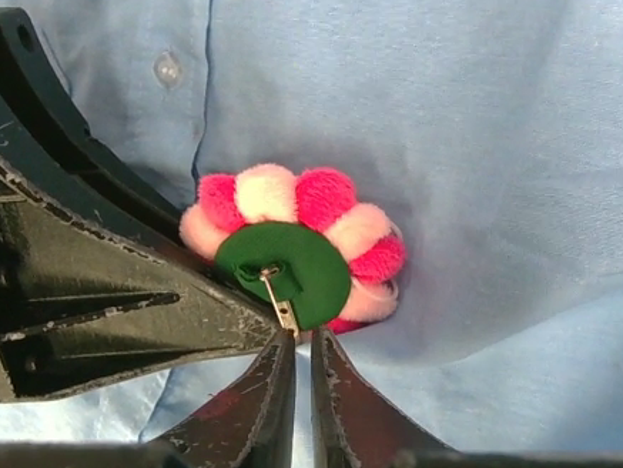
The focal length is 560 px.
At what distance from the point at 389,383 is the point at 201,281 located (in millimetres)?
67

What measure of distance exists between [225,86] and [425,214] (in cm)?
7.5

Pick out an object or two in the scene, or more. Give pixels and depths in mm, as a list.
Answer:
- brooch (352, 234): 158 mm

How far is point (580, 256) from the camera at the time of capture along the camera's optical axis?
145 mm

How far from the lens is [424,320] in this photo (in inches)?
6.54

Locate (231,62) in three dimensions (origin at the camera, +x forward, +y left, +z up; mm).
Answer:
(177, 25, 53)

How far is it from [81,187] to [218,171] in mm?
49

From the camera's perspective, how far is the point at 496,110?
0.146m

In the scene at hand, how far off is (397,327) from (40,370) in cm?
10.8

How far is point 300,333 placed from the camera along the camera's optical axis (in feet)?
0.561

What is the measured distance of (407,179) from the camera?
161mm

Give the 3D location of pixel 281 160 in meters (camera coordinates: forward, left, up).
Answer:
(0.177, 0.009, 0.023)

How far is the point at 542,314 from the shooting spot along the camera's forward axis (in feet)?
0.499

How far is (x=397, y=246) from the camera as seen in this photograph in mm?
162

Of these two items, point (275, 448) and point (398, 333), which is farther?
point (398, 333)

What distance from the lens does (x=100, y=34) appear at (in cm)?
19.6

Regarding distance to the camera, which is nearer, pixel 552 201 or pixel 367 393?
pixel 367 393

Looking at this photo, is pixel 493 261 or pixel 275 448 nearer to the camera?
pixel 275 448
